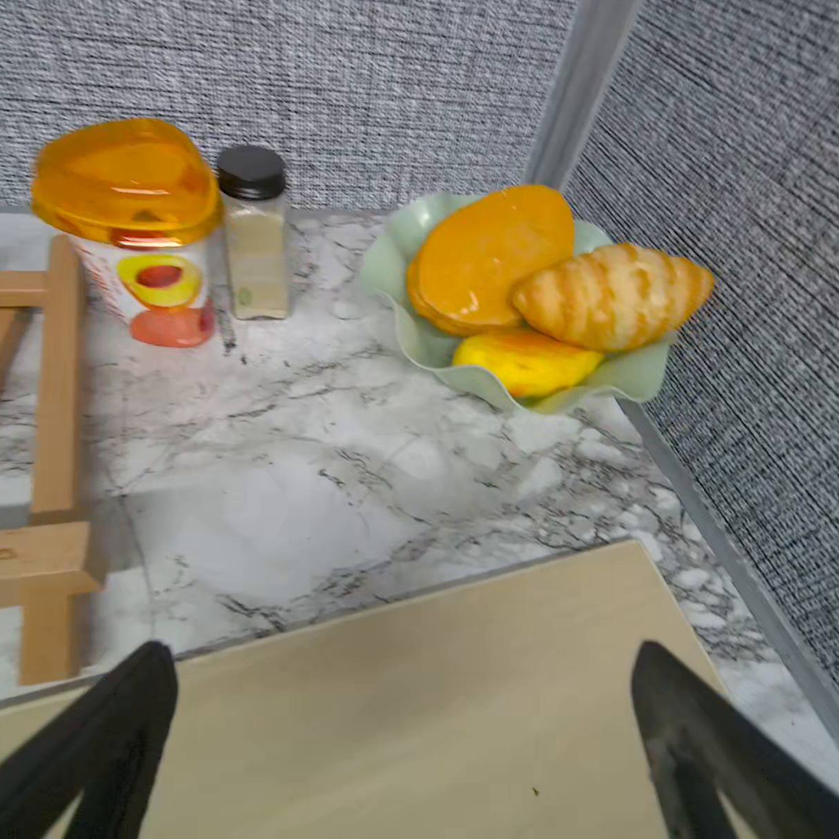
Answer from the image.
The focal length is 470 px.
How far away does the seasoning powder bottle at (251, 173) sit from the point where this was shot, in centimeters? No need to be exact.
30 centimeters
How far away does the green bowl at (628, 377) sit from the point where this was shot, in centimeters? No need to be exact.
32 centimeters
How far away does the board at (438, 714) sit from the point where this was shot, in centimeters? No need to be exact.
22 centimeters
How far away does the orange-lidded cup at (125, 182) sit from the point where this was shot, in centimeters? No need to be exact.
26 centimeters
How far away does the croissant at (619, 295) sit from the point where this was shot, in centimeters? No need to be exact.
31 centimeters
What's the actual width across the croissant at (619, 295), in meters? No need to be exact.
0.07 meters
